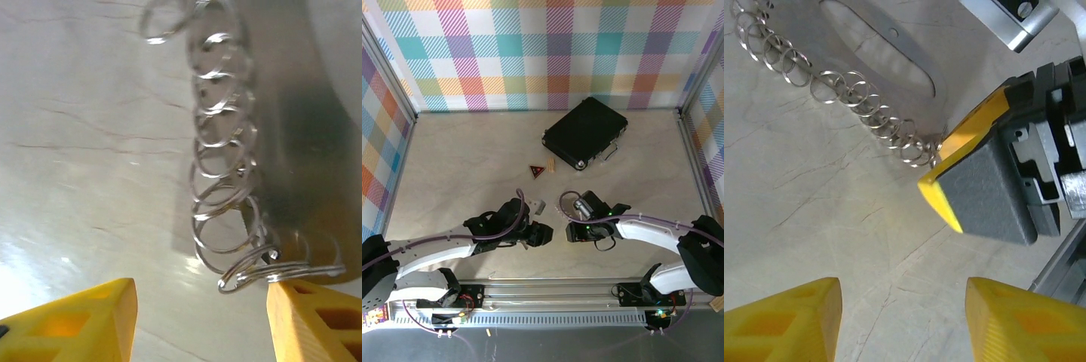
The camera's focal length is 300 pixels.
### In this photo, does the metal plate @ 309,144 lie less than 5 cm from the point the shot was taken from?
no

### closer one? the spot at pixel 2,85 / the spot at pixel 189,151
Checking the spot at pixel 2,85 against the spot at pixel 189,151, the one with less depth is the spot at pixel 189,151.

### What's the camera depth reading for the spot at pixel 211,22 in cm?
The distance between the camera and the spot at pixel 211,22 comes out to 9.1 cm.

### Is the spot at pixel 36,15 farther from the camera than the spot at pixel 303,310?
yes

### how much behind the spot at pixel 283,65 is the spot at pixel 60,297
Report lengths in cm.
With the spot at pixel 283,65 set to zero depth, the spot at pixel 60,297 sits at 5.9 cm.

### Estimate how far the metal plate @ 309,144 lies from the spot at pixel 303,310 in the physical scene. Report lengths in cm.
The direct distance between the spot at pixel 303,310 and the metal plate @ 309,144 works out to 4.7 cm.

